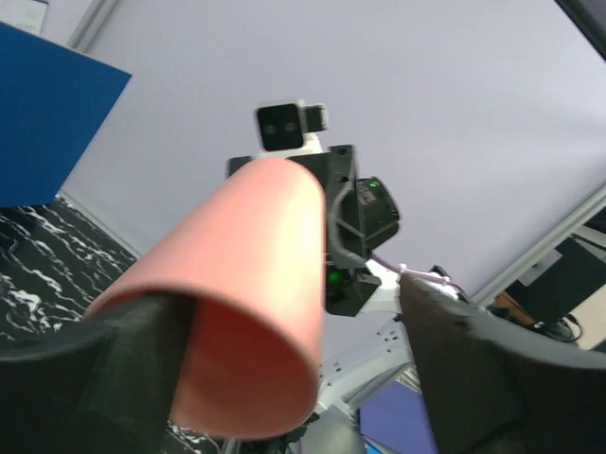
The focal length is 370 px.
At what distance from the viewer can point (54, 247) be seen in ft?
2.148

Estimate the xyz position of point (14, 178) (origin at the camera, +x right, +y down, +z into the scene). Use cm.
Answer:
(-48.6, -8.8, 61.2)

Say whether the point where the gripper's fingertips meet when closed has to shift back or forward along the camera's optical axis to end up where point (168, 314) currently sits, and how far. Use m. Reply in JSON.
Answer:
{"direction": "back", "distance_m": 0.035}

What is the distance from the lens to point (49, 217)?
704 millimetres

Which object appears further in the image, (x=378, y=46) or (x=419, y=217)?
(x=419, y=217)

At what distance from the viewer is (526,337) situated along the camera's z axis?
8.3 centimetres

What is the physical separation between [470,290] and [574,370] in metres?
0.894

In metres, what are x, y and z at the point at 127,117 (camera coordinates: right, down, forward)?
(-0.390, -0.249, 0.807)

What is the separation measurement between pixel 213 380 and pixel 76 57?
22.95 inches

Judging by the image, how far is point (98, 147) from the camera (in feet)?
2.716

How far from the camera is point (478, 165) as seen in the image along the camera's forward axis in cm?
79.4

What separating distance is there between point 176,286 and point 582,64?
0.934 metres

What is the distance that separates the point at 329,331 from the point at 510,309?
0.469m

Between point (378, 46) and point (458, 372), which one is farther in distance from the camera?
point (378, 46)

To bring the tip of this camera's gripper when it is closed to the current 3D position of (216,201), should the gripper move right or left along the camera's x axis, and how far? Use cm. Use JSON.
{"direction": "left", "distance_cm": 3.5}

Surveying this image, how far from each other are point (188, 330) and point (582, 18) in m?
0.925

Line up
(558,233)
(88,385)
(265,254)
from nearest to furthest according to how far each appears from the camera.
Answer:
(88,385), (265,254), (558,233)

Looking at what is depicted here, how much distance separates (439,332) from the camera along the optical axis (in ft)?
0.356

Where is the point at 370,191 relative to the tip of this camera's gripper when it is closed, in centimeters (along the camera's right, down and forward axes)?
(6.9, -5.9, 22.7)

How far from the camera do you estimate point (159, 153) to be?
82.4 centimetres

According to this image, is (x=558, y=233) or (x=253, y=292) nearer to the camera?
(x=253, y=292)

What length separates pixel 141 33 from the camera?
761 millimetres

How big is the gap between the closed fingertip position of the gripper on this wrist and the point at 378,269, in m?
0.324

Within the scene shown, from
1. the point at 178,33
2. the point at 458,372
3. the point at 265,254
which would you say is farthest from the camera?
the point at 178,33

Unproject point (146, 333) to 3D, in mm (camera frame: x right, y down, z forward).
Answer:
(-43, 28, 99)

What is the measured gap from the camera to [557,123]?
2.507ft
